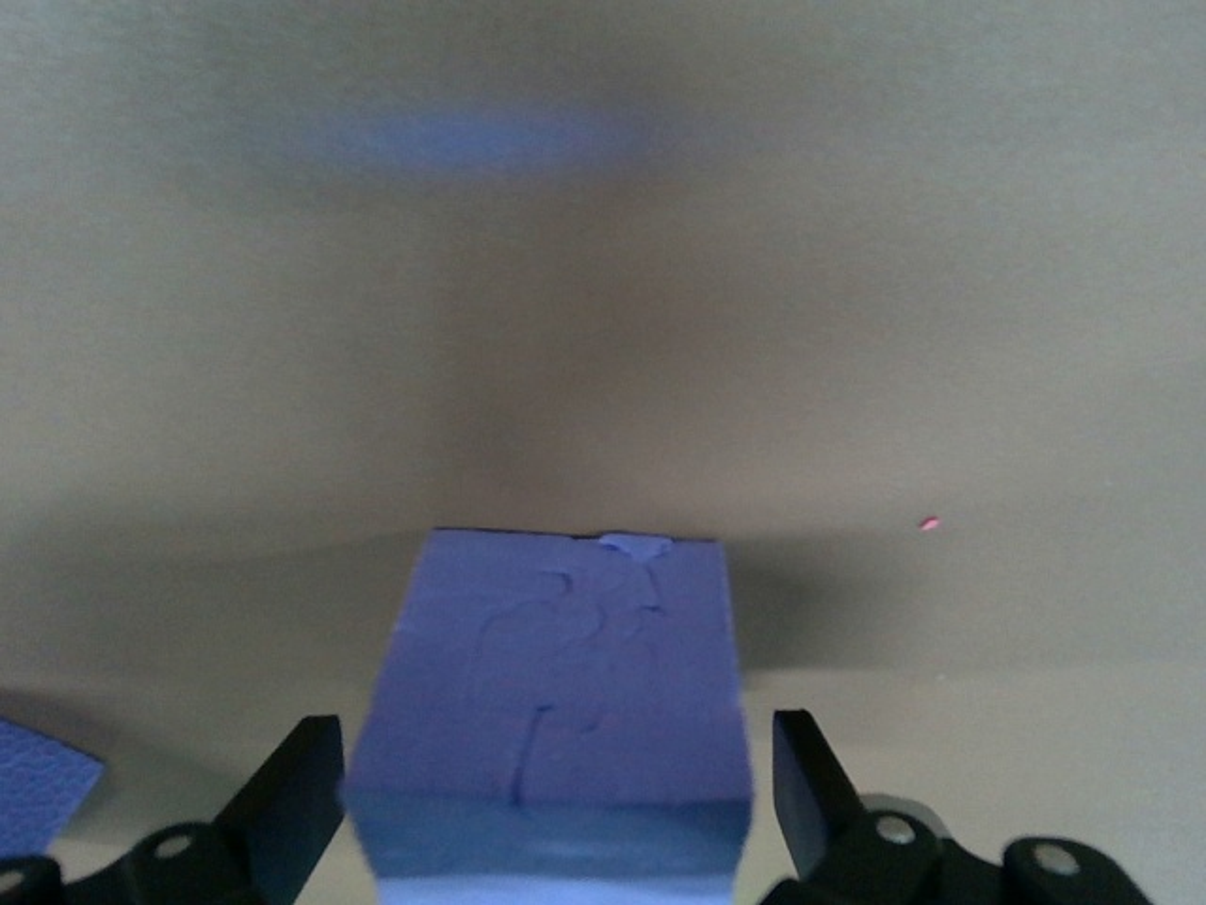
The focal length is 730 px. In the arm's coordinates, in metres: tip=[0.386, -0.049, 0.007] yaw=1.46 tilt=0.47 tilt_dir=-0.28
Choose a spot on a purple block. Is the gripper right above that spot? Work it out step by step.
Purple block: pixel (551, 755)
Going straight down, the gripper lands at: (568, 662)
Error right in the picture ~ 0.006 m (measured in the arm's xy plane; from this camera angle, the point appears left of the landing spot)
Error up in the picture ~ 0.041 m (measured in the arm's xy plane; from this camera angle, the point appears below the landing spot)
Picture right, in the arm's axes = (cos(yaw), sin(yaw)) = (cos(1.46), sin(1.46)) = (0.111, 0.994)
Picture up, in the arm's axes = (-sin(yaw), cos(yaw)) = (-0.994, 0.111)
Move = error right * picture right + error up * picture up = 0.006 * (0.111, 0.994) + 0.041 * (-0.994, 0.111) = (-0.040, 0.011) m
Target = tip + move = (0.386, -0.049) + (-0.040, 0.011) = (0.346, -0.038) m
Distance to move = sqrt((-0.040)**2 + 0.011**2) = 0.041 m
Lined up (within 0.02 m)? 0.041 >= 0.02, so no
